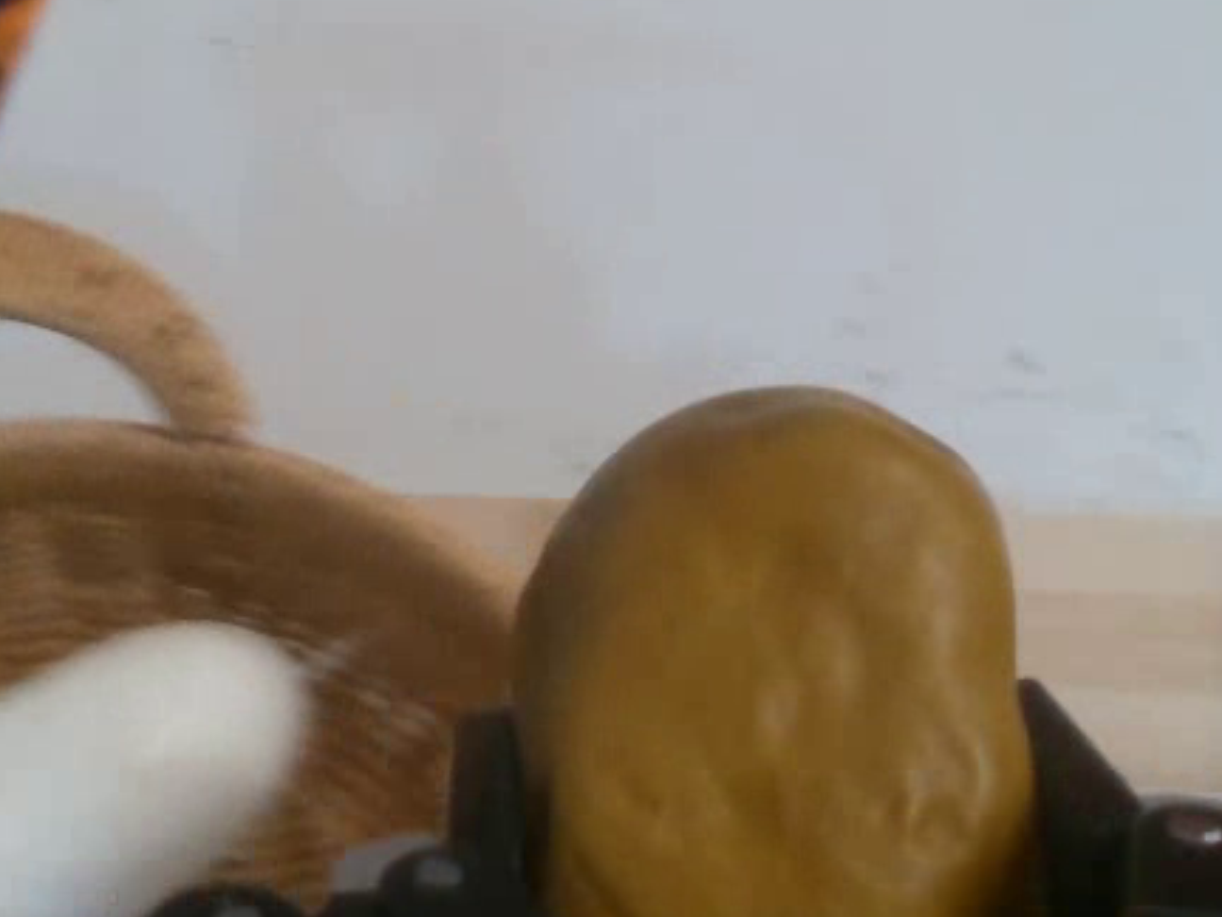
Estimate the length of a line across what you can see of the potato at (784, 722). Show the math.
Physical size: about 4.6 cm
Endpoints: (524, 740), (1018, 706)
Apparent size = sqrt((1018 - 524)^2 + (740 - 706)^2) = 495 px
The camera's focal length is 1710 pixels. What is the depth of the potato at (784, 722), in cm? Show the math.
Distance = focal length * physical size / apparent size = 1710 * 4.6 / 495 = 15.9 cm
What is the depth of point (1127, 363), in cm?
46.7
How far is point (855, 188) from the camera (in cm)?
49.7
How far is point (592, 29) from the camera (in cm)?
52.6
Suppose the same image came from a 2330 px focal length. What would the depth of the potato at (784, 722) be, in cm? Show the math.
Distance = focal length * physical size / apparent size = 2330 * 4.6 / 495 = 21.7 cm
